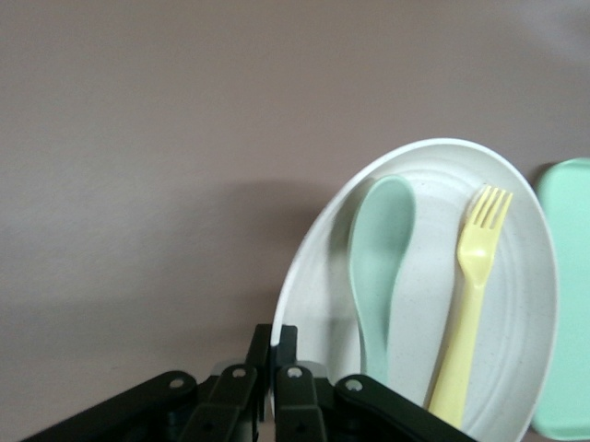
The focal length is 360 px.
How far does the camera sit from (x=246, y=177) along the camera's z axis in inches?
11.56

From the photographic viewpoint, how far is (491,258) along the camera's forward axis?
19.7cm

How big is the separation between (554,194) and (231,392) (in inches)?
14.07

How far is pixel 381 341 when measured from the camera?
0.166 meters

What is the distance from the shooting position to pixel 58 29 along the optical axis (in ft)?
0.883

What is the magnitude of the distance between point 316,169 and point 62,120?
0.661 feet

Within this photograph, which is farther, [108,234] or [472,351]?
[108,234]

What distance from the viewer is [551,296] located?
21.1 cm

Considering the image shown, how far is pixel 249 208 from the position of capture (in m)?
0.294

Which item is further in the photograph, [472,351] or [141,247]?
[141,247]

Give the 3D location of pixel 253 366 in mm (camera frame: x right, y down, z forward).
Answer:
(-15, 50, 126)

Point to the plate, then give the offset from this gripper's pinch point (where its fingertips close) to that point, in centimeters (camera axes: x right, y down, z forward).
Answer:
[516,239], offset (13.6, -5.4, 4.0)

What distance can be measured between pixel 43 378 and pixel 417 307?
10.99 inches

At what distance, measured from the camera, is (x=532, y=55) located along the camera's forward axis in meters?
0.335

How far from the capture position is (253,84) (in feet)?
0.963

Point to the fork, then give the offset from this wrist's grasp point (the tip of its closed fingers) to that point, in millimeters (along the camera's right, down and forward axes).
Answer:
(468, 295), offset (106, -23, 35)

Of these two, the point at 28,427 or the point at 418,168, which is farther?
the point at 28,427

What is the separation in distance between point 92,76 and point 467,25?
0.325 metres

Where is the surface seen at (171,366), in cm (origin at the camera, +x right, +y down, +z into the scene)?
(-10.2, 11.3, 28.5)
